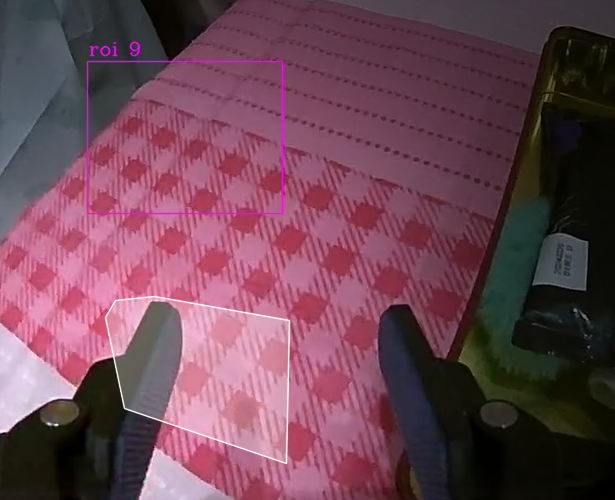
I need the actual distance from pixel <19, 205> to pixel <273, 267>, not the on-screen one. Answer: 54.5 cm
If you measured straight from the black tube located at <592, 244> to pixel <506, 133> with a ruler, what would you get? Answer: 10.5 cm
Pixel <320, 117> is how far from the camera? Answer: 27.5 cm
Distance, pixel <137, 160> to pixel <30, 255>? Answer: 8.1 cm
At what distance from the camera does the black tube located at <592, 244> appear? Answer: 16.7 cm
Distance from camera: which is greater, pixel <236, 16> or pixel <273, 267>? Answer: pixel <236, 16>
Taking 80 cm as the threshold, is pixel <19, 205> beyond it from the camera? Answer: no
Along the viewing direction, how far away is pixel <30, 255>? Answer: 24.9 cm
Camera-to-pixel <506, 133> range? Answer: 25.3 cm
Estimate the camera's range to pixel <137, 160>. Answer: 27.4 cm
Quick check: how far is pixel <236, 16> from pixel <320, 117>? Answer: 12.5 cm
